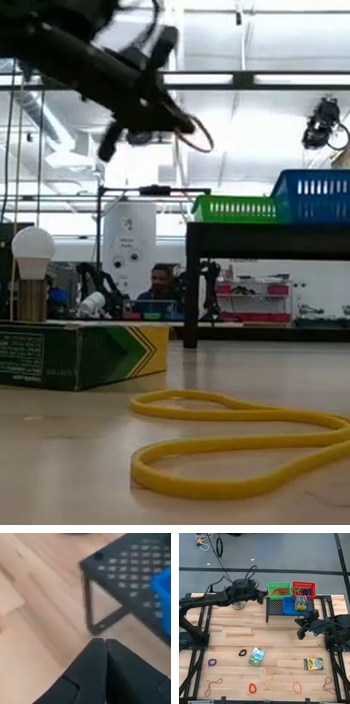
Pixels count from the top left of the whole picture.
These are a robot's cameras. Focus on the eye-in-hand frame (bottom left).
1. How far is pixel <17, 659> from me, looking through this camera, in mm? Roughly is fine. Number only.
418
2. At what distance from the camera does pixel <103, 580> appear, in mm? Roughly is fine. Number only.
306
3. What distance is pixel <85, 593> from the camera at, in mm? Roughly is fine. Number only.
352
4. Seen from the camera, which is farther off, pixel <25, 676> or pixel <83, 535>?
pixel <83, 535>
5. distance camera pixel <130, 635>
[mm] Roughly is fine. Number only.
426
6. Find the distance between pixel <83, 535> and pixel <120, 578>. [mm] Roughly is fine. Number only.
282
